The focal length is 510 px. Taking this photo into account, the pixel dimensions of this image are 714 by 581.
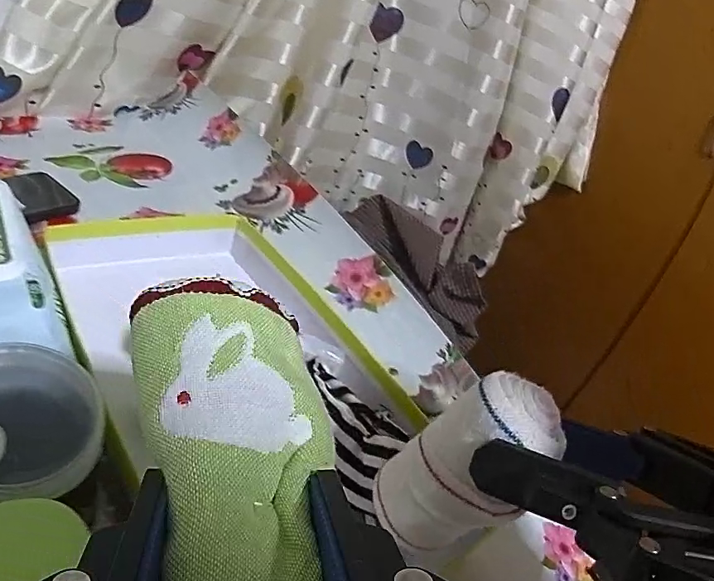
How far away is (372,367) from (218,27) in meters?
0.47

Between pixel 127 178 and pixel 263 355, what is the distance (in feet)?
1.29

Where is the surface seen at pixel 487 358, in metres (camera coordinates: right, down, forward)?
(0.292, 0.141, 1.099)

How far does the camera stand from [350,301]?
393 mm

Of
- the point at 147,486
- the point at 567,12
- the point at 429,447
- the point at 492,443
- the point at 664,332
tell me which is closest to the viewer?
the point at 147,486

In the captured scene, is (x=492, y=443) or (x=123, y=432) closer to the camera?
(x=492, y=443)

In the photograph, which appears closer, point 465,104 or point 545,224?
point 465,104

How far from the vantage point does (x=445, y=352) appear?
36.7 cm

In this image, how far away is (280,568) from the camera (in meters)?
0.09

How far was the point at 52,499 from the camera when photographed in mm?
125

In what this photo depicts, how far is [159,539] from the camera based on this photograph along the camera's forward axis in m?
0.09

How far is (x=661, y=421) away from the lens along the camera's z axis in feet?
2.73

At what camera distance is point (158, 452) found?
0.10 m

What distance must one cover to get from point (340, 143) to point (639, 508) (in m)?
0.76

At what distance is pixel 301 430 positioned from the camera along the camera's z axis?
120 mm

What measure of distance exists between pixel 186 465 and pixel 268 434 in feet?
0.07

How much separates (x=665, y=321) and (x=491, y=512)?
844 millimetres

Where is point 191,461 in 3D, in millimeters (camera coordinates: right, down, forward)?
(-34, 36, 99)

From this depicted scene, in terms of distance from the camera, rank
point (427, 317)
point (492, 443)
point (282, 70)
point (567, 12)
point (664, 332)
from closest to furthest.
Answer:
1. point (492, 443)
2. point (427, 317)
3. point (282, 70)
4. point (567, 12)
5. point (664, 332)

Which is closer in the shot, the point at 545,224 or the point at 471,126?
the point at 471,126

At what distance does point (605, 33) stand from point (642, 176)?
0.869ft

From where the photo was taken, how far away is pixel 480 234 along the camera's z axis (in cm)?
97.7

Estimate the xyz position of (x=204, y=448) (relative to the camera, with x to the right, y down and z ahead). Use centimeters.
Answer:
(-3.2, 3.4, 10.2)
